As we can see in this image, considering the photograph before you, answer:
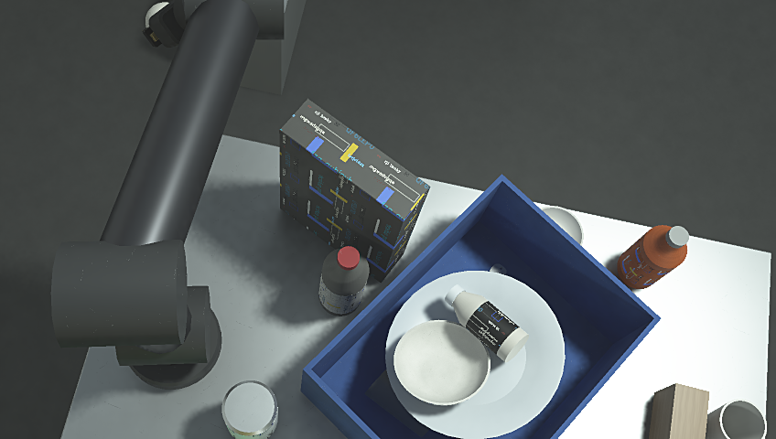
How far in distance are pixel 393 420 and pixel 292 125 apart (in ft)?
1.53

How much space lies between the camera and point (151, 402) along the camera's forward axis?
1.30m

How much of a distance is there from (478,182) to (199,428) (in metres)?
1.32

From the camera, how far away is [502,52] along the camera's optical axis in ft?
8.50

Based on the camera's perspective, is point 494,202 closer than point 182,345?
No

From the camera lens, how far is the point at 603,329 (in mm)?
1393

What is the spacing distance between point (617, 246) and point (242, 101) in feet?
4.26

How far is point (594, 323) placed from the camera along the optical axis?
55.15 inches

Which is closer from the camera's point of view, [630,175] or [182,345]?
[182,345]

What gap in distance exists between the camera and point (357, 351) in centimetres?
135.6

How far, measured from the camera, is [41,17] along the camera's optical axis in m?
2.47

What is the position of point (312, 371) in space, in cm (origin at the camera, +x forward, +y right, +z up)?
(117.1, -9.8, -19.8)

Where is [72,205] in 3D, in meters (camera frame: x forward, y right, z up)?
(2.295, -0.804, 0.036)

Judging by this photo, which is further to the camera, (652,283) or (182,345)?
(652,283)

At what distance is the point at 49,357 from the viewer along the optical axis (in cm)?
215.9

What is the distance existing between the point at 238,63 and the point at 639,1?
1.97 m

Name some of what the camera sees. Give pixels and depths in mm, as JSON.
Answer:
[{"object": "box", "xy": [347, 188], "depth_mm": 1170}]

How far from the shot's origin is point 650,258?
1.34m
